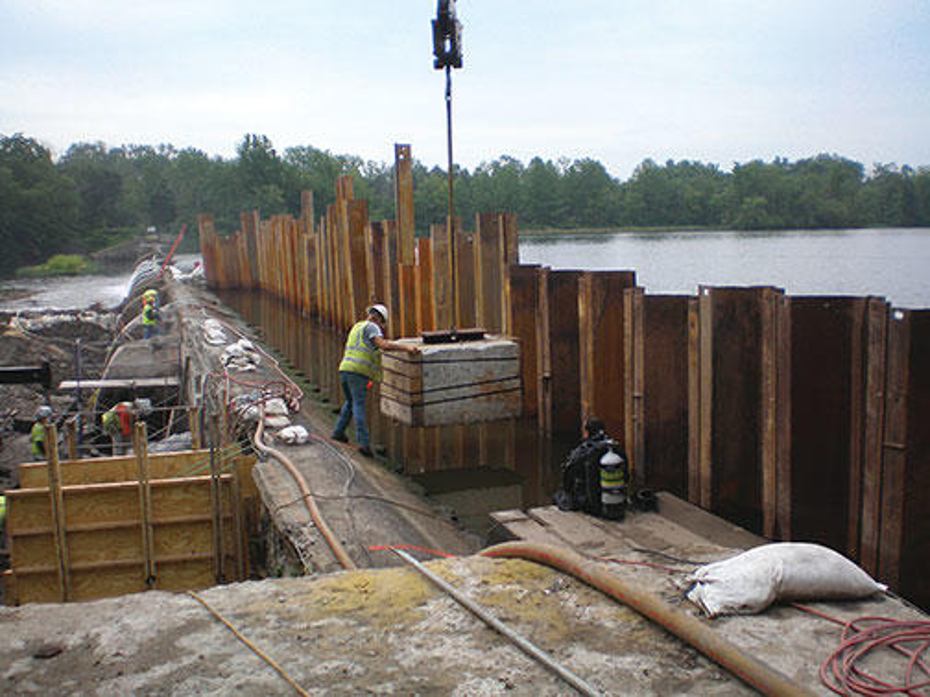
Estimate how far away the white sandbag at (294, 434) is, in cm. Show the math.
Edges: (276, 435), (309, 434)
True size ~ 35.9 cm
Size in pixels = sqrt((309 - 276)**2 + (435 - 434)**2) = 33 px
Focal length ~ 800 px
Depth = focal length * true size / size in pixels = 800 * 35.9 / 33 = 870.3 cm
